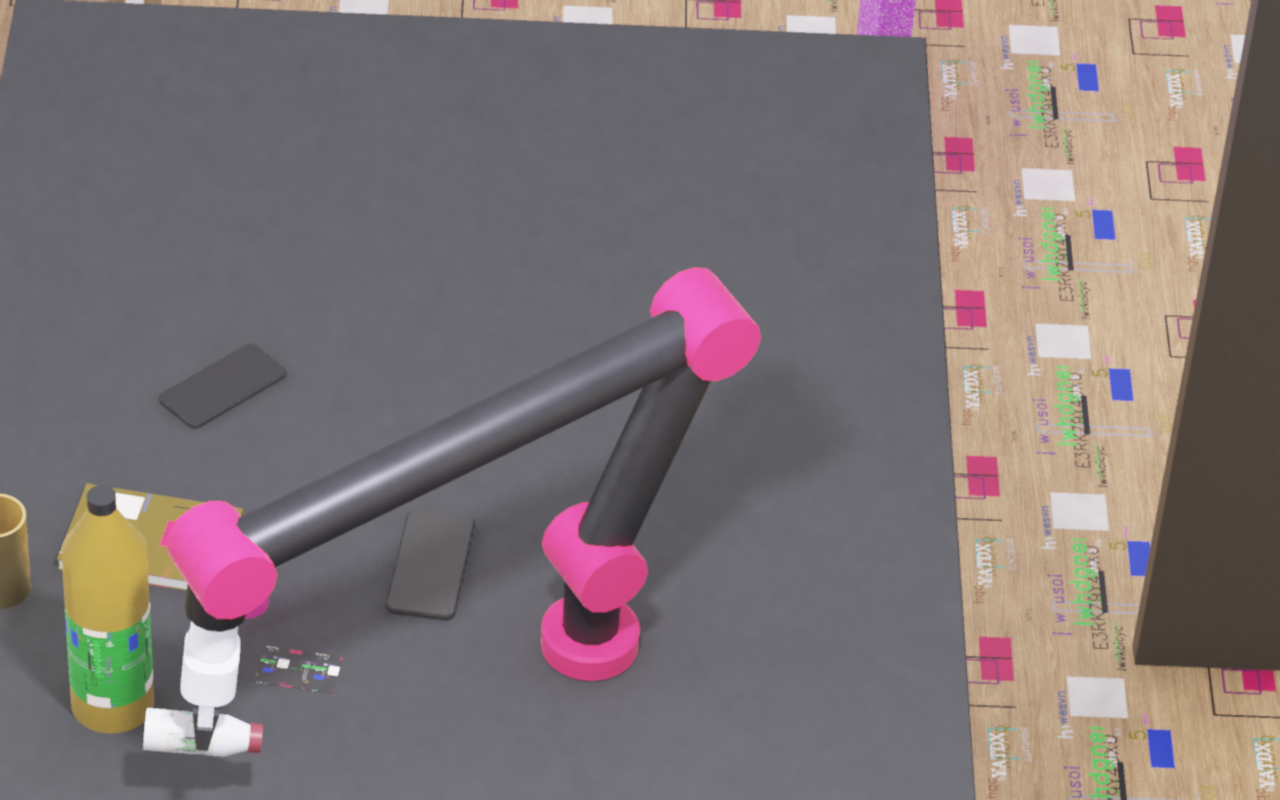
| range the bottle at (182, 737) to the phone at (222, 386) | 0.64 meters |
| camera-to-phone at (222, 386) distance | 4.88 meters |
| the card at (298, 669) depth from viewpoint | 4.57 meters |
